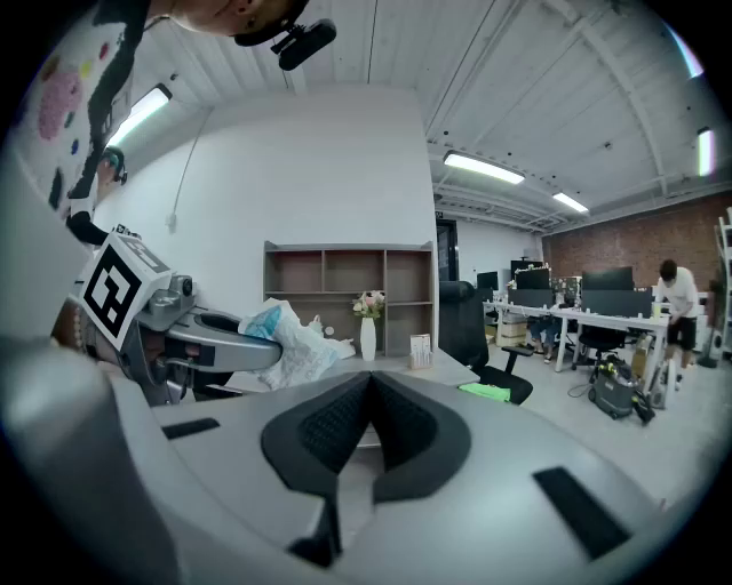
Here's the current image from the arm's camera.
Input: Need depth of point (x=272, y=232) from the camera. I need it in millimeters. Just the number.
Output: 903
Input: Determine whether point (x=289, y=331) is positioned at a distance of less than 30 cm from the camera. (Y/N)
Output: Y
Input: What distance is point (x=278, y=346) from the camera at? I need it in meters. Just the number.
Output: 0.147
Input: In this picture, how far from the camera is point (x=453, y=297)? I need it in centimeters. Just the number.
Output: 130.8
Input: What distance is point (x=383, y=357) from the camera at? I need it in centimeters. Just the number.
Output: 84.7
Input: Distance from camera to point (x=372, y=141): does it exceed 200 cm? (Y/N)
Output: N
